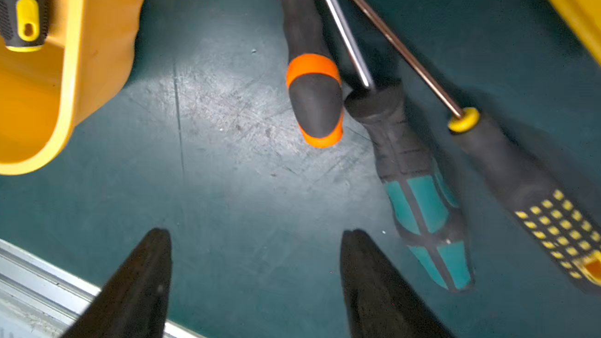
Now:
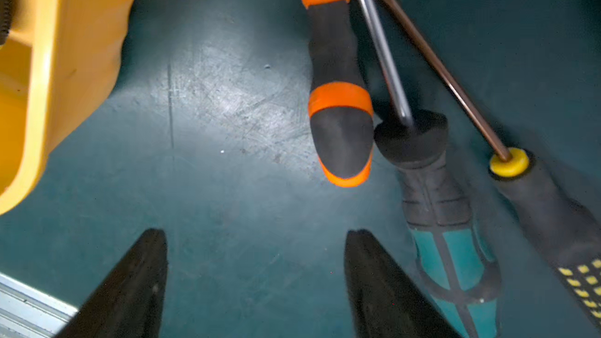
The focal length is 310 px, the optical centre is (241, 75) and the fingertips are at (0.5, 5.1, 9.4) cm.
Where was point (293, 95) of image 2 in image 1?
[277, 75]
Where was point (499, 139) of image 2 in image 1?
[454, 100]
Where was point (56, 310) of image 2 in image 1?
[84, 292]
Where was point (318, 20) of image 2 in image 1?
[288, 3]
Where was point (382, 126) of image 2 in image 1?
[352, 93]
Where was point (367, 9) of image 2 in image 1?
out of view
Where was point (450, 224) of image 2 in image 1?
[412, 172]
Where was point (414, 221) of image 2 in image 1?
[383, 174]
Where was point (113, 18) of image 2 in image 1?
[127, 14]
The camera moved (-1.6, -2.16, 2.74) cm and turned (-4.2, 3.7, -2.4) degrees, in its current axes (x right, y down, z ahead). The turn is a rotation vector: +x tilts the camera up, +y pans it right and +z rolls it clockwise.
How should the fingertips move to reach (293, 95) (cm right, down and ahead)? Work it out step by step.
In image 1: (277, 75)
Lens distortion: small
With the camera's turn undone = (277, 75) rotated by (4.2, -3.7, 2.4) degrees = (257, 53)
Disparity in y = 53 - 95 = -42 px
Pixels from centre = 53 - 75 = -22 px
Depth = (focal length · move down - pixels from centre · move ahead) / disparity = (310 · (-2.16) - (-22) · 2.74) / (-42) = (-669.6 - (-60.28)) / (-42) = -609.32 / (-42) = 14.5 cm
Right of the camera = (x - centre x) · depth / focal length = (293 - 241) · 14.5 / 310 = 2.4 cm
Down from the camera = (y - centre y) · depth / focal length = (95 - 75) · 14.5 / 310 = 0.9 cm
Offset = (right, down, depth) - fingertips = (2.4, 0.9, 14.5) - (0.5, 5.1, 9.4) = (1.9, -4.2, 5.1) cm
Is that point where the fingertips would close? no
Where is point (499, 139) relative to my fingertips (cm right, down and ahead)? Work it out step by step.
In image 1: (454, 100)
Lens distortion: small
With the camera's turn undone = (454, 100) rotated by (4.2, -3.7, 2.4) degrees = (424, 85)
Disparity in x = 424 - 499 = -75 px
Pixels from centre = 424 - 241 = 183 px
Depth = (focal length · move right - pixels from centre · move ahead) / disparity = (310 · (-1.6) - 183 · 2.74) / (-75) = (-496 - 501.42) / (-75) = -997.42 / (-75) = 13.3 cm
Right of the camera ≈ 11.1 cm
Down from the camera ≈ 2.5 cm
Offset = (right, down, depth) - fingertips = (11.1, 2.5, 13.3) - (0.5, 5.1, 9.4) = (10.6, -2.6, 3.9) cm
Is that point where the fingertips would close? no
